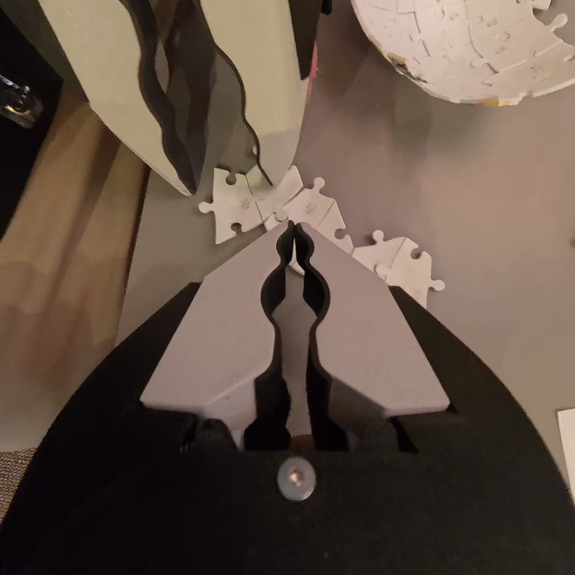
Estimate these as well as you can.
> Which is farther from the spot the photo was taken from, pixel (287, 145) or pixel (65, 177)?
A: pixel (65, 177)
B: pixel (287, 145)
A
> Is it pixel (330, 99) or pixel (363, 354) that's farther from the camera?
A: pixel (363, 354)
B: pixel (330, 99)
B
> how far between pixel (65, 177) and pixel (287, 145)
A: 12 centimeters
B: 51 centimeters
C: 25 centimeters
A
> Can you tell if pixel (471, 312) is more than 10 centimeters away from the camera?
A: No
B: Yes
B
> So how far is pixel (104, 268) from pixel (471, 312)?
A: 60 centimeters
B: 20 centimeters
C: 105 centimeters
D: 35 centimeters
B
